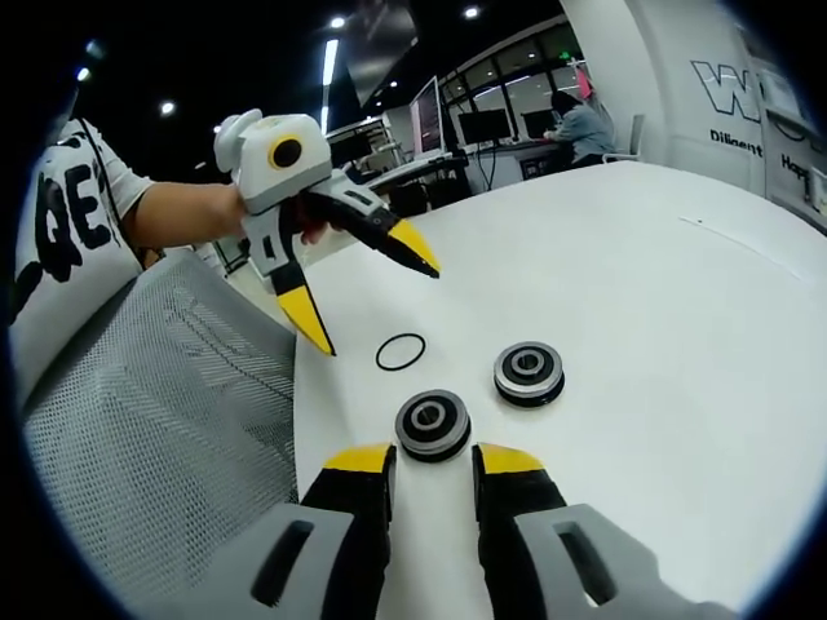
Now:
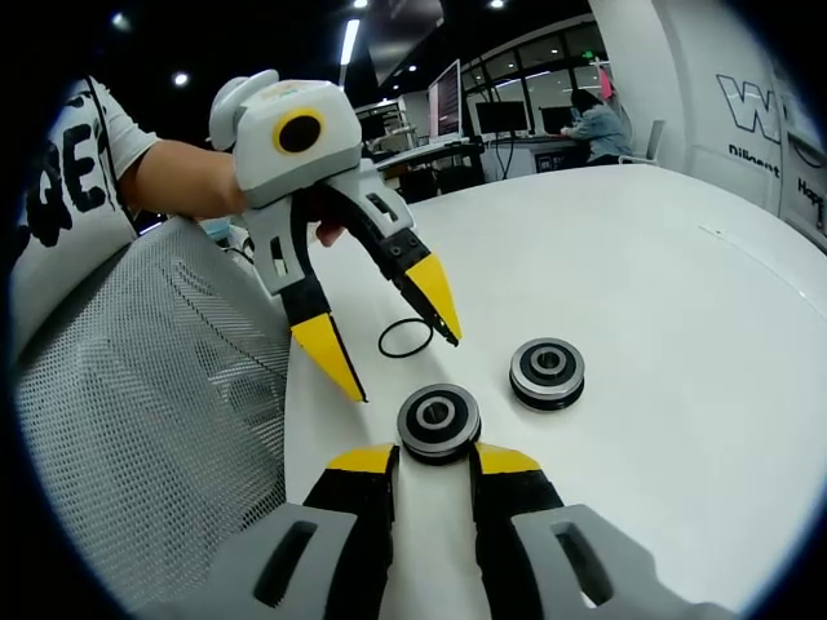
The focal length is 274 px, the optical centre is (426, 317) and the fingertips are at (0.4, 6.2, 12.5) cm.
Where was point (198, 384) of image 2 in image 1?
[211, 405]
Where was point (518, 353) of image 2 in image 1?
[501, 357]
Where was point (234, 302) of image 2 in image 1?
[239, 329]
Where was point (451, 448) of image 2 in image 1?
[444, 445]
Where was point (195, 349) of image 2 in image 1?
[206, 373]
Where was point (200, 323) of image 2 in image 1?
[209, 349]
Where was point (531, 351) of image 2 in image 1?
[512, 355]
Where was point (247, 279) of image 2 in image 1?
[249, 307]
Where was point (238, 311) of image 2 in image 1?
[243, 337]
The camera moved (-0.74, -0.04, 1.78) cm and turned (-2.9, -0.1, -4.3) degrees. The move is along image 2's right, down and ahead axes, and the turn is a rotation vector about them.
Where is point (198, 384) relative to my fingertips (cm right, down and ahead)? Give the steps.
Match in image 1: (211, 405)
Lens distortion: too large to triangulate
Depth ≈ 14.6 cm
Right of the camera ≈ -16.9 cm
Down from the camera ≈ 5.0 cm
Offset = (right, down, depth) - fingertips = (-16.9, 5.0, 14.6) - (0.4, 6.2, 12.5) = (-17.3, -1.2, 2.1) cm
Would the fingertips close on that exact spot? no
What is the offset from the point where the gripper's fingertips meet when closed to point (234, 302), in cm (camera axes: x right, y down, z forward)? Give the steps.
Match in image 1: (239, 329)
Lens distortion: too large to triangulate
Depth ≈ 22.6 cm
Right of the camera ≈ -19.3 cm
Down from the camera ≈ -1.4 cm
Offset = (right, down, depth) - fingertips = (-19.3, -1.4, 22.6) - (0.4, 6.2, 12.5) = (-19.7, -7.6, 10.1) cm
Would the fingertips close on that exact spot? no
